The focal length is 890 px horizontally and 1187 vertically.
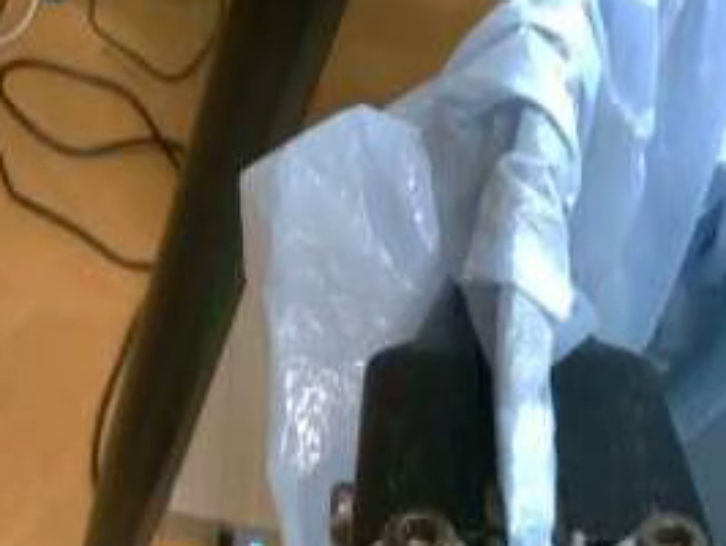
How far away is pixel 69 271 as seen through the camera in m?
1.017

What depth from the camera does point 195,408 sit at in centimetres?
49.8

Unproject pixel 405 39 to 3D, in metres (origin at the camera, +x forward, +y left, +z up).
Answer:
(1.420, -0.072, 0.277)

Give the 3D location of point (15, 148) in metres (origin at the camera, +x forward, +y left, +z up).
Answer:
(1.067, 0.405, 0.108)

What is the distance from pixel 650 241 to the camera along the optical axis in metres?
0.146

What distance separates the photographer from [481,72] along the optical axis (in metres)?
0.120

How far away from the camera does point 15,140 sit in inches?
42.24

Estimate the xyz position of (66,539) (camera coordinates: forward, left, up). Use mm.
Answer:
(875, 288, -196)

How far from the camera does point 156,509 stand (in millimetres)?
541

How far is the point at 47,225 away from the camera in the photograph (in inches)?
40.77

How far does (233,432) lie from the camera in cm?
94.0

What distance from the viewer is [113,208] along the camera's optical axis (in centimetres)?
107.7
